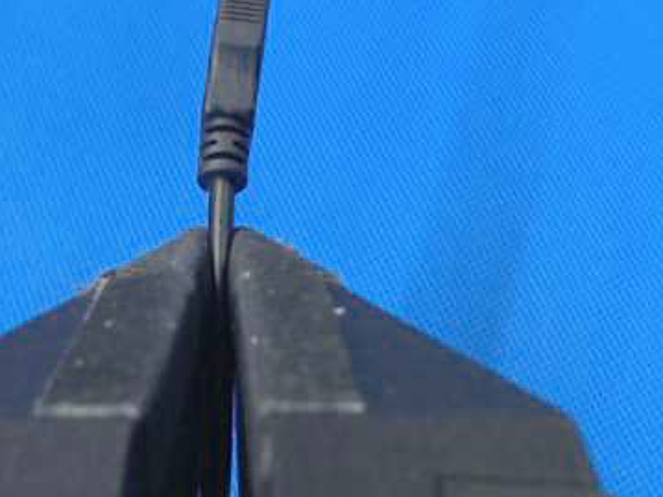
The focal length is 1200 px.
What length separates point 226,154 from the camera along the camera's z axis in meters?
0.159

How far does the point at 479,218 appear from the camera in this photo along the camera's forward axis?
9.30 inches

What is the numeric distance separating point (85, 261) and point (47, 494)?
0.512 ft

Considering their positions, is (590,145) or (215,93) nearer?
(215,93)

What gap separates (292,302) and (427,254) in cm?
11.9

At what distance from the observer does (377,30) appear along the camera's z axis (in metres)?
0.255

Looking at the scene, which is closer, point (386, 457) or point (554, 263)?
point (386, 457)

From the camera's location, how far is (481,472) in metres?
0.074

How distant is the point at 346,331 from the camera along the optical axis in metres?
0.104

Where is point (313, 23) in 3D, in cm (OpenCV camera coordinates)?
(-0.4, -4.8, 25.5)

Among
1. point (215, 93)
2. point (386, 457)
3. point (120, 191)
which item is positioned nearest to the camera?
point (386, 457)

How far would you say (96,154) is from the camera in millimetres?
233

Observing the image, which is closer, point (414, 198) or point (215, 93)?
point (215, 93)

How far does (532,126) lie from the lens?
0.814ft

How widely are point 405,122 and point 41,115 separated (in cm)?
7.3

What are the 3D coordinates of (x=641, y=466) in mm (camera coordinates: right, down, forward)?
(54, 38, 216)

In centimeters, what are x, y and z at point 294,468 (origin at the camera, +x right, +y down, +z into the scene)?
(-0.2, 1.3, 7.4)

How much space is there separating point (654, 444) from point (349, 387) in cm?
14.4

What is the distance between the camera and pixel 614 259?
235 mm

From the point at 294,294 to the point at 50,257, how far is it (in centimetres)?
11.5

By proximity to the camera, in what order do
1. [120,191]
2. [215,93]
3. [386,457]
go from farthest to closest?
[120,191]
[215,93]
[386,457]

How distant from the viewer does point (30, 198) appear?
8.92 inches
